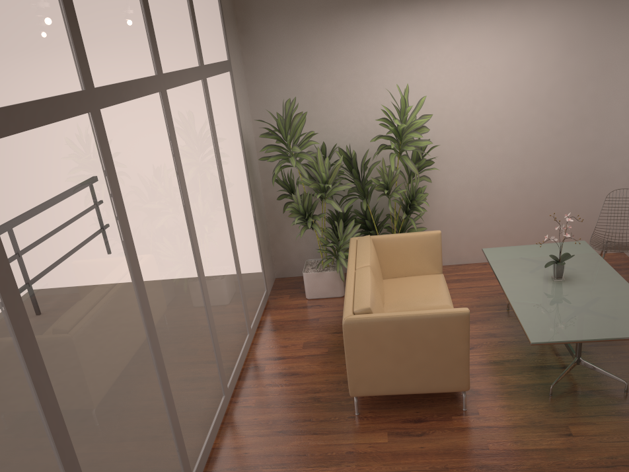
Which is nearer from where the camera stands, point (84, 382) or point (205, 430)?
point (84, 382)

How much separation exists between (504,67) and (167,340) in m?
4.49

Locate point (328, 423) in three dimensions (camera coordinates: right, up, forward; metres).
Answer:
(0.10, -1.37, 4.17)

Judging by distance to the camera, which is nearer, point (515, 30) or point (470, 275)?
point (515, 30)

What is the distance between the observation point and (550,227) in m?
6.56

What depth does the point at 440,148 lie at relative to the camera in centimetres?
639

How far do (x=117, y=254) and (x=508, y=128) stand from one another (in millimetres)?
4673

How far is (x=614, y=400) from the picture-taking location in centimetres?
405

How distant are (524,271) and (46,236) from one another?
393 cm

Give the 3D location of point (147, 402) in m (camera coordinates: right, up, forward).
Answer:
(-0.90, -0.89, 3.05)

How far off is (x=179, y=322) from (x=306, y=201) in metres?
2.53

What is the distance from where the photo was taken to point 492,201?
6526 mm

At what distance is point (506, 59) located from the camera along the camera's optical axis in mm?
6067

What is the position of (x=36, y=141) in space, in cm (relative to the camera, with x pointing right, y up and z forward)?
(-109, 37, 232)

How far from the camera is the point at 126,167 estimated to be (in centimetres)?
313

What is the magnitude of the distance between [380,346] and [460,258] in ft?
10.00

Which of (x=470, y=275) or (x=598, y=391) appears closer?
(x=598, y=391)

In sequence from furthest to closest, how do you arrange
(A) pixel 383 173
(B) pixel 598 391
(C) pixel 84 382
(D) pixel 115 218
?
(A) pixel 383 173, (B) pixel 598 391, (D) pixel 115 218, (C) pixel 84 382

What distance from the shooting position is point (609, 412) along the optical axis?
3.94m

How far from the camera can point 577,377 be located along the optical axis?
4.38 meters

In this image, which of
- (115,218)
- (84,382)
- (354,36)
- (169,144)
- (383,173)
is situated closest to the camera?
(84,382)

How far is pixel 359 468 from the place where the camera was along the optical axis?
3670mm

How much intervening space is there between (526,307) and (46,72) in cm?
350
